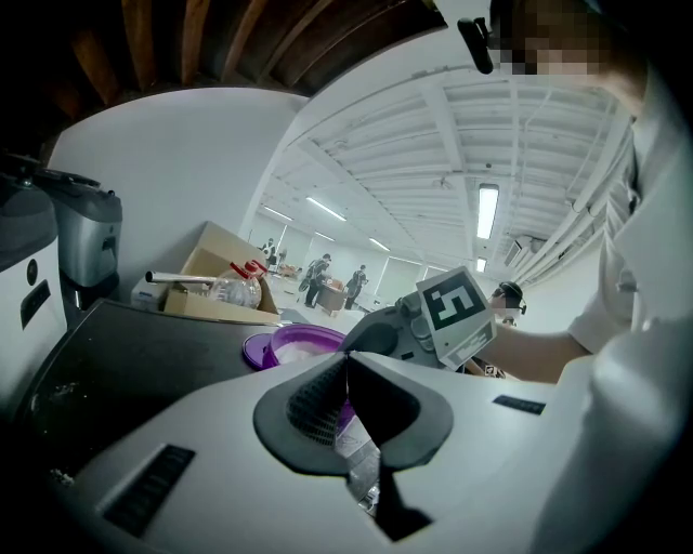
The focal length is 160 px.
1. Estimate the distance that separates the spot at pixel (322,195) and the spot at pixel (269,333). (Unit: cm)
368.4 cm.
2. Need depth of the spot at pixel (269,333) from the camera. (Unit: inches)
18.5 in.
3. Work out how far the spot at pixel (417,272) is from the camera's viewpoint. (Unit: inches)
154.7 in.
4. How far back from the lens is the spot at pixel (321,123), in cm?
125.9 cm.
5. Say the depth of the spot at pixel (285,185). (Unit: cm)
357.5 cm.
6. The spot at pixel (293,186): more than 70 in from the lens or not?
Yes.
